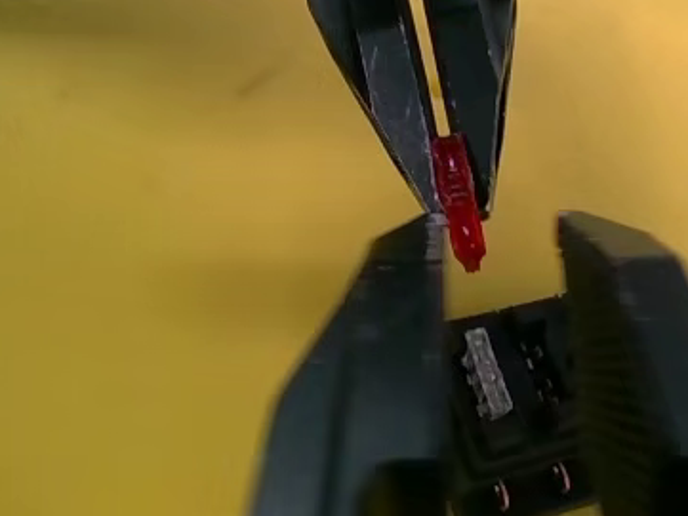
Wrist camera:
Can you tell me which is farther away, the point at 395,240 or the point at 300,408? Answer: The point at 395,240.
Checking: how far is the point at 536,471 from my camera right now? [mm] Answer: About 173 millimeters.
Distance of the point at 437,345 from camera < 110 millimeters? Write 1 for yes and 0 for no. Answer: 1
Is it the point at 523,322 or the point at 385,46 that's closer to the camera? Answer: The point at 385,46.
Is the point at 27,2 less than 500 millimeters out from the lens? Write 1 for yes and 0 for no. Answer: 1
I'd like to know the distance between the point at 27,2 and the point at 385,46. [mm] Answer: About 185 millimeters.
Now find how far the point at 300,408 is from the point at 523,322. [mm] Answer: About 112 millimeters.
